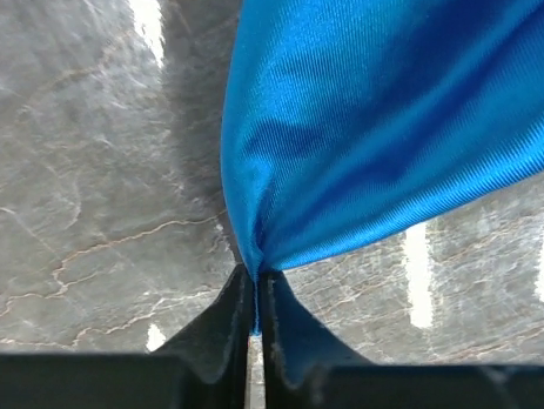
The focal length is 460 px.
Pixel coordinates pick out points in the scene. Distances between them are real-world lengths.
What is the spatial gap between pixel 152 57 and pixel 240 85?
2.2cm

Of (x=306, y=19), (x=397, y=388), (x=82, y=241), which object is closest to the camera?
(x=397, y=388)

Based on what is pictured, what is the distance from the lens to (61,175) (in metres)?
0.129

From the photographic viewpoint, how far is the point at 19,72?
11.1 cm

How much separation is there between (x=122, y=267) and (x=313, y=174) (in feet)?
0.234

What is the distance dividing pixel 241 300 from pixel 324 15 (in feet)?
0.226

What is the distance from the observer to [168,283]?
0.515 feet

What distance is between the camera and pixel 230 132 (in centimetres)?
12.1

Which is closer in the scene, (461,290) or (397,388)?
(397,388)

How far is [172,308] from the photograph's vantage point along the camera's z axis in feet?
0.539

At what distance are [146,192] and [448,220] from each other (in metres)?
0.094

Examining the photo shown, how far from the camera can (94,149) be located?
12.5cm

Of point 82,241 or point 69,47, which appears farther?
point 82,241

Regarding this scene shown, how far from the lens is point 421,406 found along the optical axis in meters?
0.032

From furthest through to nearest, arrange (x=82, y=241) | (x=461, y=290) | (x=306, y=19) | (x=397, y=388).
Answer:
(x=461, y=290), (x=82, y=241), (x=306, y=19), (x=397, y=388)

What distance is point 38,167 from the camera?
127 millimetres

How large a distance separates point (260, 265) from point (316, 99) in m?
0.049

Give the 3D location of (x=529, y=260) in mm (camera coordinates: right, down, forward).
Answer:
(89, 19, 160)

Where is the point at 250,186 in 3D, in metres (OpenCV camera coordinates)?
(-0.006, -0.005, 0.127)

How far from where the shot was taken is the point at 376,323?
0.176m

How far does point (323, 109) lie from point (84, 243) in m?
0.085

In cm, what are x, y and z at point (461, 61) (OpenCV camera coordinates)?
(4.5, -3.4, 11.2)

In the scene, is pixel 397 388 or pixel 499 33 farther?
pixel 499 33
